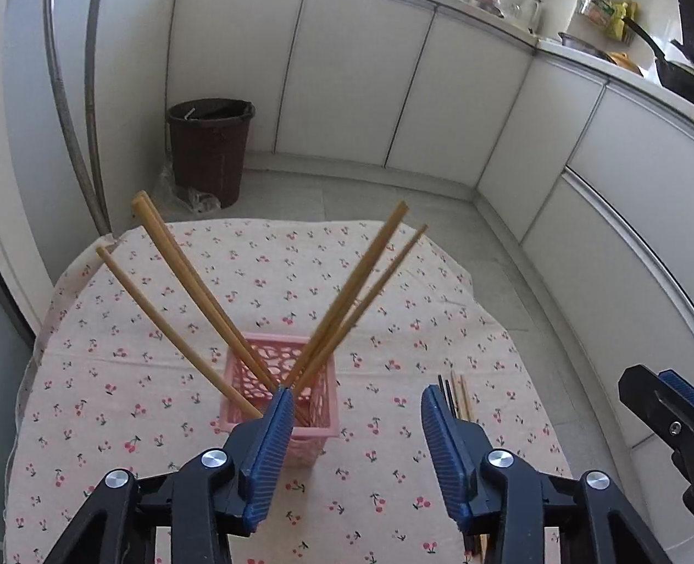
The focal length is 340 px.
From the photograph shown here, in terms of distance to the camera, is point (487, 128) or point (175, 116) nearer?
point (175, 116)

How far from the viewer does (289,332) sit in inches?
14.26

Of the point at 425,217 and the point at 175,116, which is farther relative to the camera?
the point at 425,217

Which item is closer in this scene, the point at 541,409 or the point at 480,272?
the point at 541,409

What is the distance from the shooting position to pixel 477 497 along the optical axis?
0.062 metres

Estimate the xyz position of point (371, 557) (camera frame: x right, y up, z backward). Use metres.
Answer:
(0.018, -0.228, -0.212)

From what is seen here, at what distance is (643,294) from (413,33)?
0.990 m

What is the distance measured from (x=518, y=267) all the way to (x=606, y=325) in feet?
1.468

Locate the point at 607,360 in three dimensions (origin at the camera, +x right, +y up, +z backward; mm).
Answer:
(650, -181, -646)

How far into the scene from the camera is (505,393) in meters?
0.368

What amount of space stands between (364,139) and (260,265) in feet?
2.844

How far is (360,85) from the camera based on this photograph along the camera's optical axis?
98.1 cm

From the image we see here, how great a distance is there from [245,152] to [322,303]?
0.914 m

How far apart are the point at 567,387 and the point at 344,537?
31.07 inches

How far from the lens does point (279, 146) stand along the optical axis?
1.113 metres

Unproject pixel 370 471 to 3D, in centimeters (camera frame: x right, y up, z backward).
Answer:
(2.1, -17.2, -27.4)

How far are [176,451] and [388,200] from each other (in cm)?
110.9

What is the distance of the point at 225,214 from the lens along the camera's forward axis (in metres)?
0.957

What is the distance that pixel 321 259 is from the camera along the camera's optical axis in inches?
18.39

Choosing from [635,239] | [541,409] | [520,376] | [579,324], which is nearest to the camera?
[541,409]

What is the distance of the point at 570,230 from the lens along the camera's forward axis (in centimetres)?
80.7

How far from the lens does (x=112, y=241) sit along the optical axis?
44.8 cm

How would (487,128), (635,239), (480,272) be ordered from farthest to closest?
(487,128), (480,272), (635,239)
